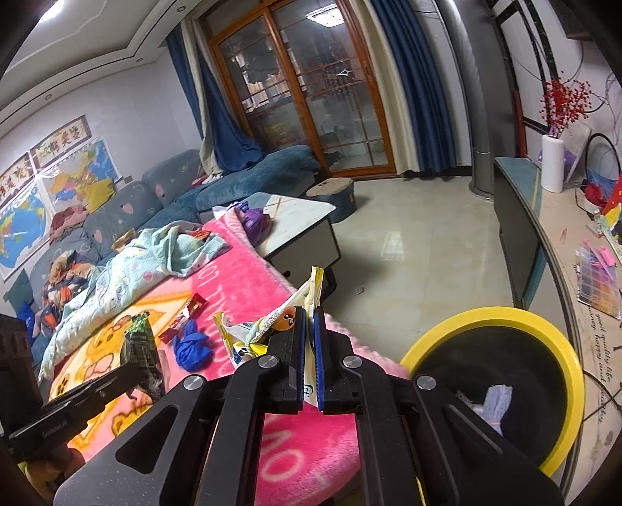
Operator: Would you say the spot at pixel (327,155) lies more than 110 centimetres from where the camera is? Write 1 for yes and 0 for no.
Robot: 1
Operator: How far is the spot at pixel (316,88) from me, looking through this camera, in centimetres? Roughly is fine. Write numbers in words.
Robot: one hundred ninety-five centimetres
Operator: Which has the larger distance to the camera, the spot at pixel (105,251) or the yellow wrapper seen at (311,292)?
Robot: the spot at pixel (105,251)
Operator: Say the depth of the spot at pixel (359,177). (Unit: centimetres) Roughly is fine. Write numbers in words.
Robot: two hundred twenty-four centimetres
